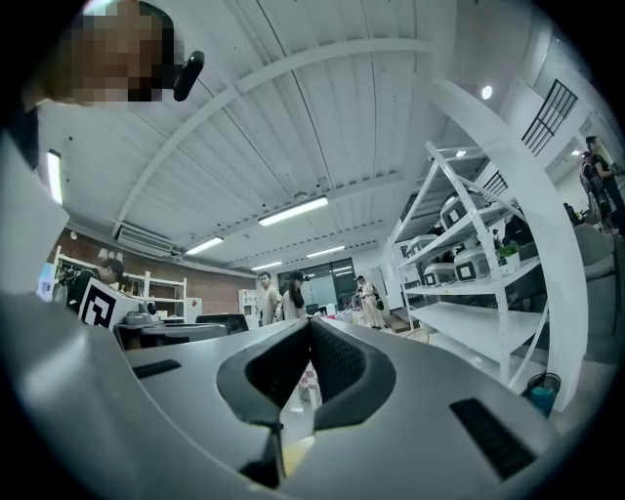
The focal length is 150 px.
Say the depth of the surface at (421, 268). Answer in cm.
469.8 centimetres
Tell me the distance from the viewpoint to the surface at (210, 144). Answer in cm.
130.5 centimetres
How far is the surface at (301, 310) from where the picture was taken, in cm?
160.5 centimetres
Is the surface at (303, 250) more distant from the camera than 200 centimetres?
Yes
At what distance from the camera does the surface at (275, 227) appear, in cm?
339.9 centimetres
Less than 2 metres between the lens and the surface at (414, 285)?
No
